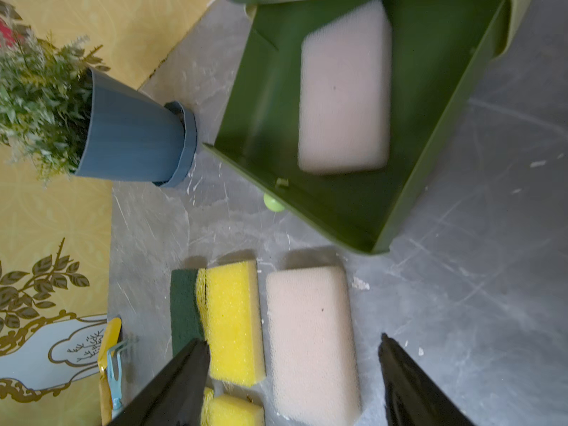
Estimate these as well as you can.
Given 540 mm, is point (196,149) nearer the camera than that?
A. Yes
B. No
A

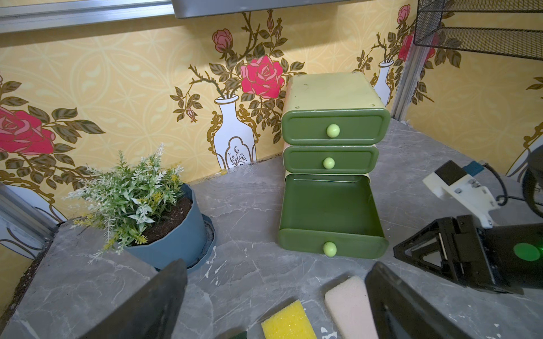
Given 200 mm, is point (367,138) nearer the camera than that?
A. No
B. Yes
A

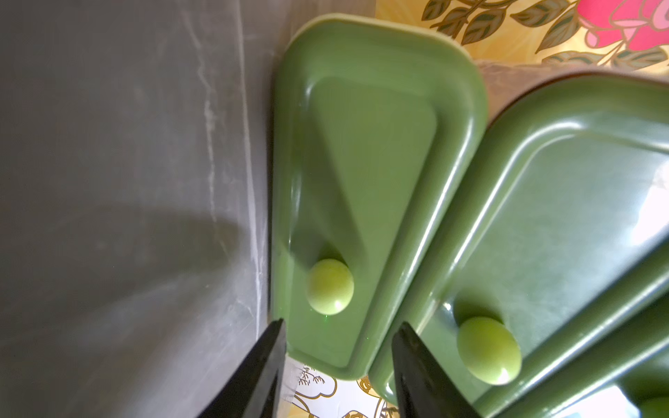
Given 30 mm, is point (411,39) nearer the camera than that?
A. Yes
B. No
B

